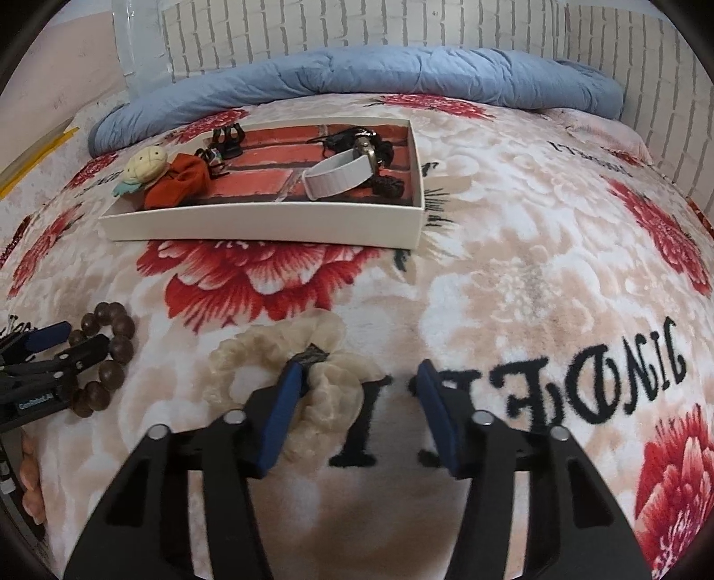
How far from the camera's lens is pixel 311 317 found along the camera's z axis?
150 mm

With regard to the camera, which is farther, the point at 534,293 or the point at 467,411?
the point at 534,293

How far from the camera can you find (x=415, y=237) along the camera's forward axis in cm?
17.8

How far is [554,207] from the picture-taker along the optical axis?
8.56 inches

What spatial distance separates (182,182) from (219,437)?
24.0 centimetres

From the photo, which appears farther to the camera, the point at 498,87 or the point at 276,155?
the point at 498,87

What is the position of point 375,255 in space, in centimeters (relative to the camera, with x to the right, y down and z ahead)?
(1.2, -2.5, 18.7)

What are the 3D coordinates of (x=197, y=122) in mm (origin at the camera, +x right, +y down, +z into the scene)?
(-447, -474, 560)

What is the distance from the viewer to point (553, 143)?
38.0 centimetres

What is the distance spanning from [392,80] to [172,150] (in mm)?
571

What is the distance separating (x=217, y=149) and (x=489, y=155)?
1.188ft

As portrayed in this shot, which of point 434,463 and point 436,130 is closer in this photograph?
point 434,463

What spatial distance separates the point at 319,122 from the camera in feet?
1.08

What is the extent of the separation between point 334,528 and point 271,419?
56 mm

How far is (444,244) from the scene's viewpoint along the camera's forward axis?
0.635 feet

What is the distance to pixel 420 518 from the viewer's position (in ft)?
0.27

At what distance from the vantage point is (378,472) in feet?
0.32
